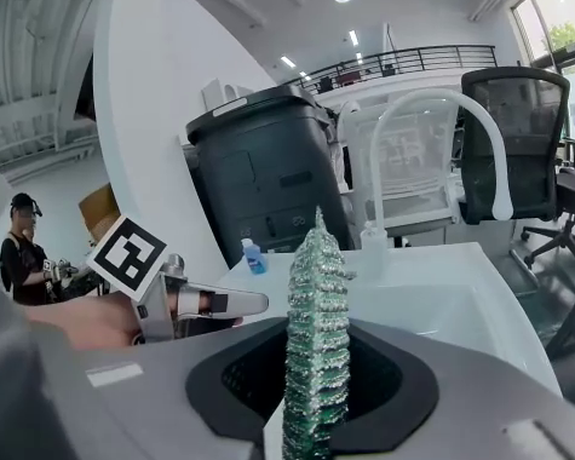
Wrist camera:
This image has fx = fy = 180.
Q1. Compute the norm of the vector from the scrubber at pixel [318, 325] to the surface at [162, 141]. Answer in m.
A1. 0.77 m

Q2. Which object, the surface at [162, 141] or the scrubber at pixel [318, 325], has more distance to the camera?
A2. the surface at [162, 141]

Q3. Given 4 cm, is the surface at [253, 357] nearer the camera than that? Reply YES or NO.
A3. NO

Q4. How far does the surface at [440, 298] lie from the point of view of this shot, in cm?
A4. 29 cm

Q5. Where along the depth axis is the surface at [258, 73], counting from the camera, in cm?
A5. 247 cm

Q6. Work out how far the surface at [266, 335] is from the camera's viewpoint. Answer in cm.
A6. 8 cm

